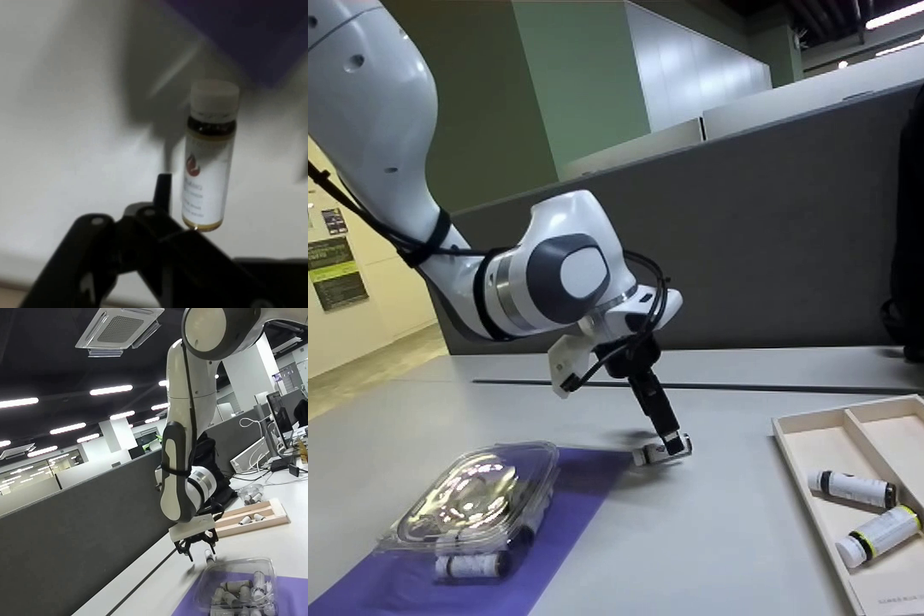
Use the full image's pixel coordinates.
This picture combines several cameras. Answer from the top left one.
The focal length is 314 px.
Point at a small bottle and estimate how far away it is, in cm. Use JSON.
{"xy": [207, 184], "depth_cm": 15.8}
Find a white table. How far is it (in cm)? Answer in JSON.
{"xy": [38, 171], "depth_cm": 17.9}
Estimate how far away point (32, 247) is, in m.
0.208
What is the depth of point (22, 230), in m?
0.201
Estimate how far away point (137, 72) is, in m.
0.152
